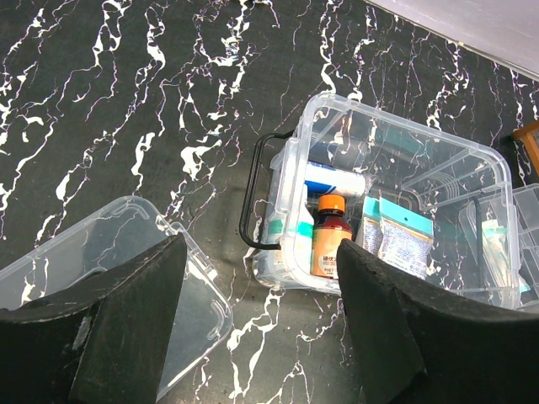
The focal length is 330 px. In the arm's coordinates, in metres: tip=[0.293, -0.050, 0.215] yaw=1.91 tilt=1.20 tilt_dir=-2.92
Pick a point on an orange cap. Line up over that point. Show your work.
Orange cap: pixel (328, 201)
Going straight down, the gripper lands at: (206, 281)
Error right in the image ~ 0.121 m
Error up in the image ~ 0.085 m
Image right, in the arm's axes = (cos(yaw), sin(yaw)) = (cos(1.91), sin(1.91)) = (-0.333, 0.943)
Image up, in the arm's axes = (-sin(yaw), cos(yaw)) = (-0.943, -0.333)
Move = error right * image right + error up * image up = 0.121 * (-0.333, 0.943) + 0.085 * (-0.943, -0.333) = (-0.120, 0.086) m
New position = tip + move = (0.293, -0.050) + (-0.120, 0.086) = (0.173, 0.036) m
Distance to move = sqrt((-0.120)**2 + 0.086**2) = 0.148 m
Lined up before the move (within 0.02 m)? 0.148 >= 0.02, so no
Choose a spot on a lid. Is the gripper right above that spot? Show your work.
Lid: pixel (128, 226)
Going straight down, the gripper lands at: (206, 281)
Error right in the image ~ -0.080 m
Error up in the image ~ 0.050 m
Image right, in the arm's axes = (cos(yaw), sin(yaw)) = (cos(1.91), sin(1.91)) = (-0.333, 0.943)
Image up, in the arm's axes = (-sin(yaw), cos(yaw)) = (-0.943, -0.333)
Move = error right * image right + error up * image up = -0.080 * (-0.333, 0.943) + 0.050 * (-0.943, -0.333) = (-0.021, -0.092) m
New position = tip + move = (0.293, -0.050) + (-0.021, -0.092) = (0.272, -0.142) m
Distance to move = sqrt((-0.021)**2 + (-0.092)**2) = 0.094 m
Lined up (within 0.02 m)? 0.094 >= 0.02, so no
